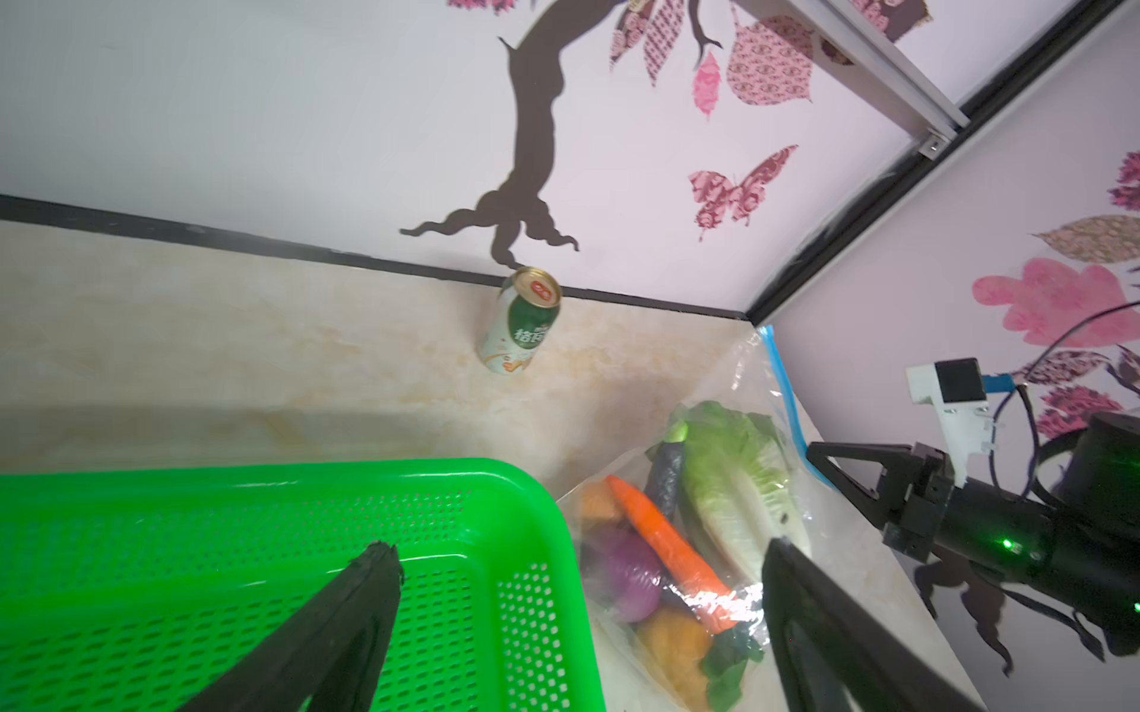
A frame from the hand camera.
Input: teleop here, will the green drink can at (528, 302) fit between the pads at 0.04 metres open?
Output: No
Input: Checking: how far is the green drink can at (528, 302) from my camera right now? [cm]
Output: 39.3 centimetres
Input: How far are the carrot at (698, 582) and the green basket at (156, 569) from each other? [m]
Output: 0.344 metres
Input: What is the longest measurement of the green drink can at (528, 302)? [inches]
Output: 4.7 inches
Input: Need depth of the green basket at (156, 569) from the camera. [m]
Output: 0.236 metres
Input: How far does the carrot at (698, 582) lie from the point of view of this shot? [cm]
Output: 29.0 centimetres
